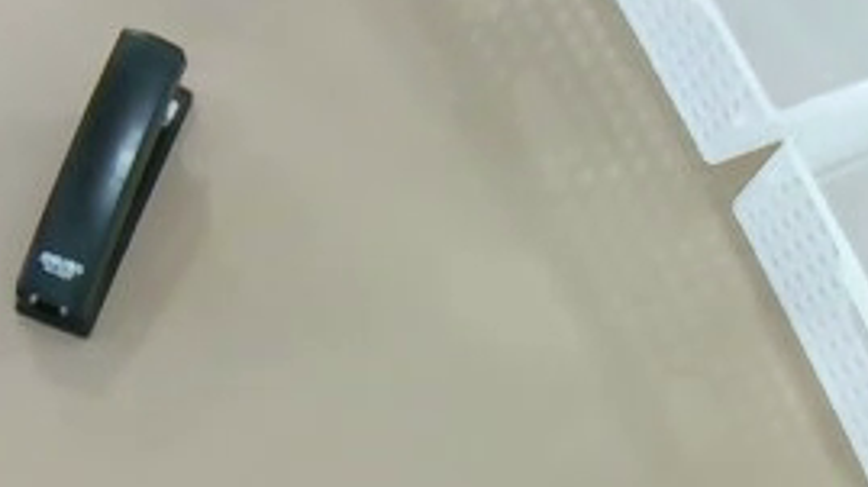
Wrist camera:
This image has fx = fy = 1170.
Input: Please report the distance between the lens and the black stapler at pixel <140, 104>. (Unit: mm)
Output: 437 mm
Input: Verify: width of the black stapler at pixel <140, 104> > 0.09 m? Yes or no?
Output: no
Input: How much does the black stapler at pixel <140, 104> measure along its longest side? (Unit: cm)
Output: 11.9 cm
